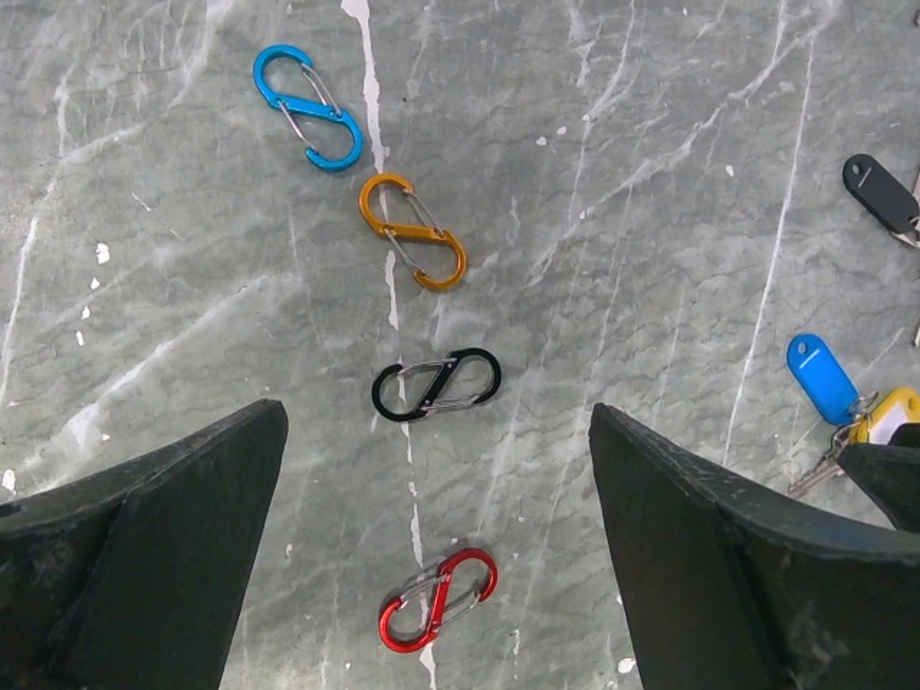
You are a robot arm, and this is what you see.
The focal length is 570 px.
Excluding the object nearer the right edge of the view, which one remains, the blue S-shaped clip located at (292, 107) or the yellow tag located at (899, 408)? the blue S-shaped clip
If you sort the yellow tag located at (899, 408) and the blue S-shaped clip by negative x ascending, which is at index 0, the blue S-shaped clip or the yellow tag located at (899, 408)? the yellow tag
